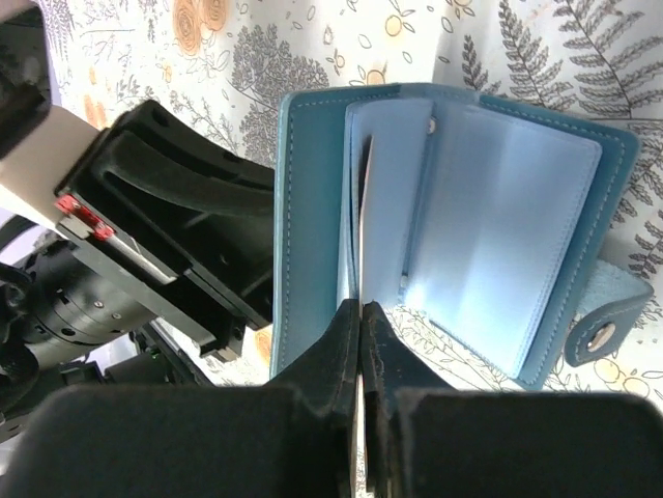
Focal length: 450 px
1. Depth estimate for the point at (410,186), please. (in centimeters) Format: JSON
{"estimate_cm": 16.8}
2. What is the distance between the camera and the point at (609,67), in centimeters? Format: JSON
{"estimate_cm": 12.9}
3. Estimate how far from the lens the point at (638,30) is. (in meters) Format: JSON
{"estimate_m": 0.121}
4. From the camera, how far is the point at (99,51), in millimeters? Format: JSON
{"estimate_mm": 448}
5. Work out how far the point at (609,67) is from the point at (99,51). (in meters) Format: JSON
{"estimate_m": 0.462}
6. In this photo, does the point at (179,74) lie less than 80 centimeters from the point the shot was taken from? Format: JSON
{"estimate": true}
